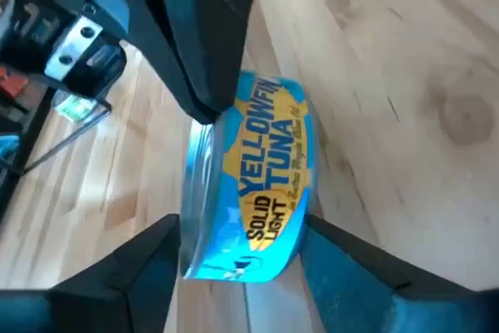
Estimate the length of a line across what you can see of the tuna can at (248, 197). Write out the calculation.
Physical size ≈ 6.8 cm
Opposite edges: (242, 282), (257, 74)
Size in pixels = √((257 - 242)² + (282 - 74)²) = 209 px
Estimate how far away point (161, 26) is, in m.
0.088
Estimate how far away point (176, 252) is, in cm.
9.5
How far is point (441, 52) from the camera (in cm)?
14.6
